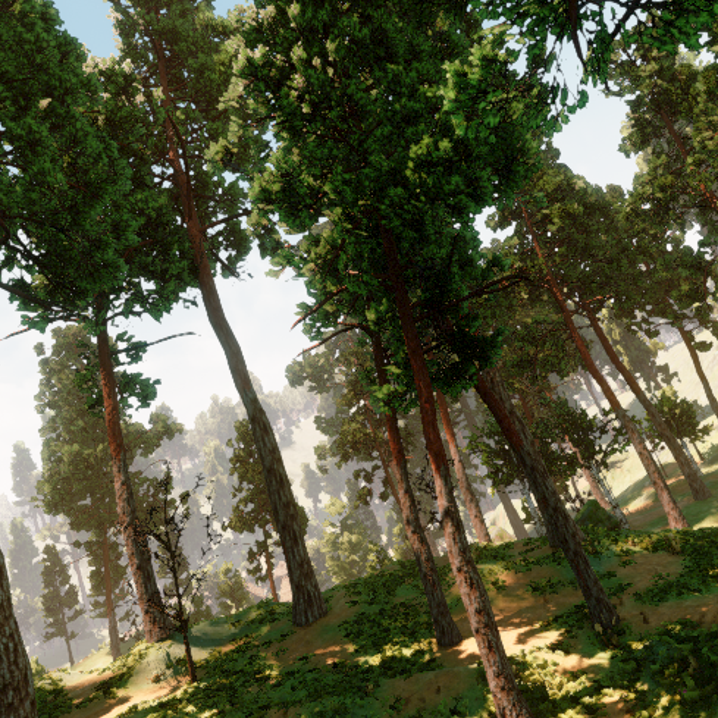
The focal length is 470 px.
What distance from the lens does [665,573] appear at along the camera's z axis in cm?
1769

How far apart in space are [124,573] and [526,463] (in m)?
58.8

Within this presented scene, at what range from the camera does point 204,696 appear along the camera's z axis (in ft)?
54.5

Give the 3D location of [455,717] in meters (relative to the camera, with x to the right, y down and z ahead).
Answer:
(2.45, 8.87, 12.64)

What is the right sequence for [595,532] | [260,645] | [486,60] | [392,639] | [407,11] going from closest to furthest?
[486,60], [407,11], [392,639], [260,645], [595,532]

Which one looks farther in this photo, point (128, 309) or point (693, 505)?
point (693, 505)

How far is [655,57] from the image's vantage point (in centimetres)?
3434

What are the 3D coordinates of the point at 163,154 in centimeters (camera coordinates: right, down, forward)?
(-1082, -1143, 2536)

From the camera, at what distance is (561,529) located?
1578 centimetres

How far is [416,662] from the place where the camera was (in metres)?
16.1

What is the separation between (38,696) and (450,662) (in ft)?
51.3

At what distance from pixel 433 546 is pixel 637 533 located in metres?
43.3

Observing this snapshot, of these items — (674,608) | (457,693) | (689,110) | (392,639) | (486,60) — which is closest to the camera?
(486,60)

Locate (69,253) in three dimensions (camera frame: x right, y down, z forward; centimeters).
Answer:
(-1042, -390, 1691)

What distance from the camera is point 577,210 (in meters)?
34.8

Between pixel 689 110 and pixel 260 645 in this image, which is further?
pixel 689 110

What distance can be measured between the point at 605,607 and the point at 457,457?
2415 centimetres

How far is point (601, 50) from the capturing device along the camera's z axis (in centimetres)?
755

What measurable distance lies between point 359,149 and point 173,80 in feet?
85.7

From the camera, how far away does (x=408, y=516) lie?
58.8ft

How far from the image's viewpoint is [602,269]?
3881 centimetres

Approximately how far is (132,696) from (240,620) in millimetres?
5802

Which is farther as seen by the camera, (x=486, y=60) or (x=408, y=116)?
(x=408, y=116)
